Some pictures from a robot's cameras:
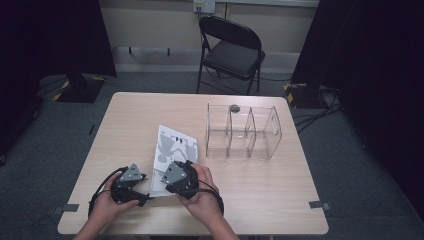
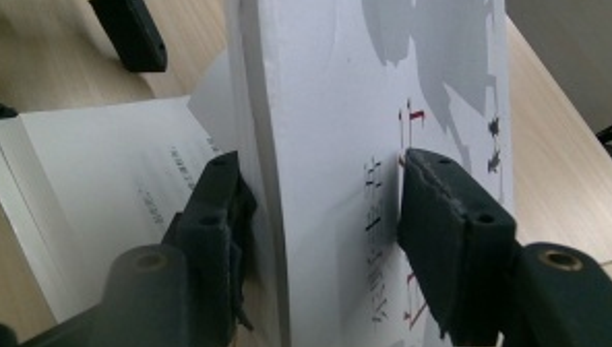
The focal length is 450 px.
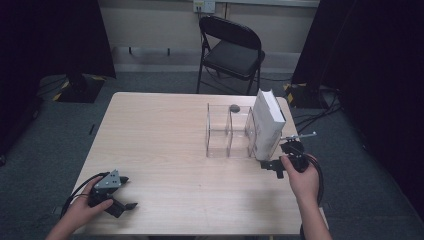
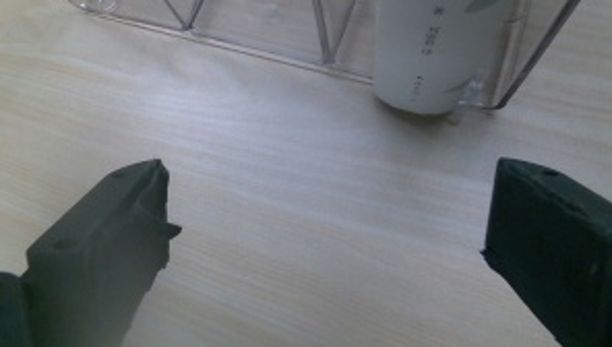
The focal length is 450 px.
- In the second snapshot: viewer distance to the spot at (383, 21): 9.8 centimeters.
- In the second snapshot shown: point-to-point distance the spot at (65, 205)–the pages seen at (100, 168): 2.2 centimeters.
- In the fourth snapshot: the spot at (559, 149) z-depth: 19.5 centimeters.
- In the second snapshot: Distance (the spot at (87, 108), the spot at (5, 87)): 3.4 centimeters.
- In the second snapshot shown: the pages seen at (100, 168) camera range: 19.1 centimeters.
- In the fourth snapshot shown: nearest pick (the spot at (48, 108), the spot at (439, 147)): The spot at (439, 147).
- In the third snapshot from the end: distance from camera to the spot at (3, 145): 16.2 centimeters.
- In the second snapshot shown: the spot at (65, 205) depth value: 17.8 centimeters.
